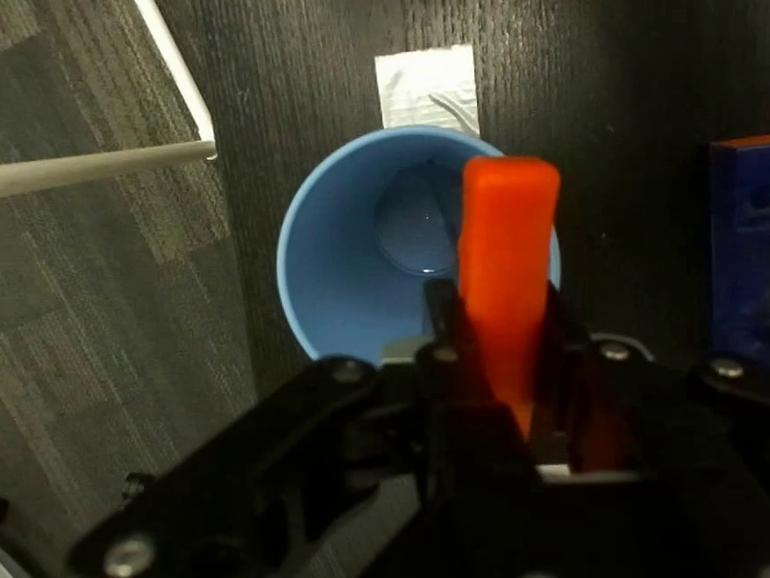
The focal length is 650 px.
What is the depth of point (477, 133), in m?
0.337
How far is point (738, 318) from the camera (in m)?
0.327
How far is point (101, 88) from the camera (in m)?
1.218
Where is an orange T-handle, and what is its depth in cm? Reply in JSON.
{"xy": [512, 183], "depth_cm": 13.5}
